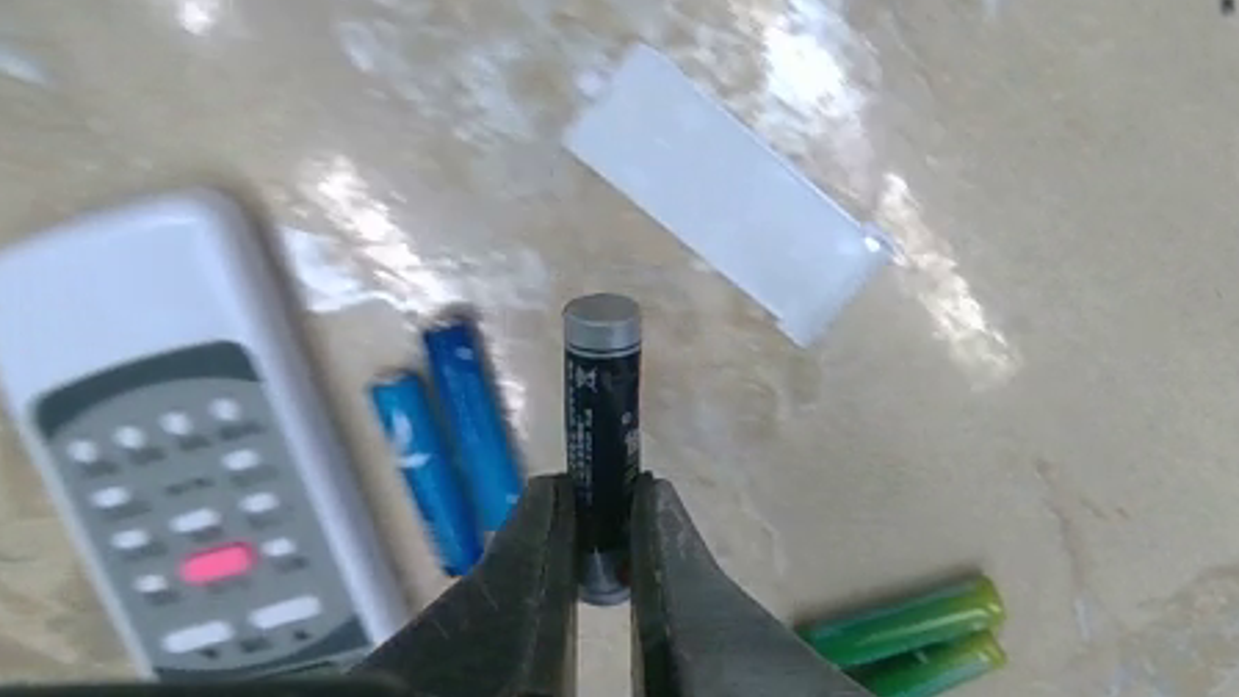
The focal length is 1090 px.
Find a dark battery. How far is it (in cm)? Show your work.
Location: (604, 324)
Endpoints: (602, 294), (602, 604)
Apparent span = 604 - 294 = 310 px
True span ~ 3.9 cm
Depth = focal length * true span / apparent span = 1090 * 3.9 / 310 = 13.7 cm
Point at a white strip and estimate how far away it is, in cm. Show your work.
Location: (659, 139)
Endpoints: (607, 92), (850, 298)
Apparent span = sqrt((850 - 607)**2 + (298 - 92)**2) = 319 px
True span ~ 6.1 cm
Depth = focal length * true span / apparent span = 1090 * 6.1 / 319 = 20.8 cm
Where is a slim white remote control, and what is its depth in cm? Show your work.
Location: (142, 352)
Endpoints: (60, 505), (320, 395)
Apparent span = sqrt((320 - 60)**2 + (505 - 395)**2) = 282 px
True span ~ 5.3 cm
Depth = focal length * true span / apparent span = 1090 * 5.3 / 282 = 20.5 cm
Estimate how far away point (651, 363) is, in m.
0.21
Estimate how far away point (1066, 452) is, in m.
0.22
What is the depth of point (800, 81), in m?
0.20
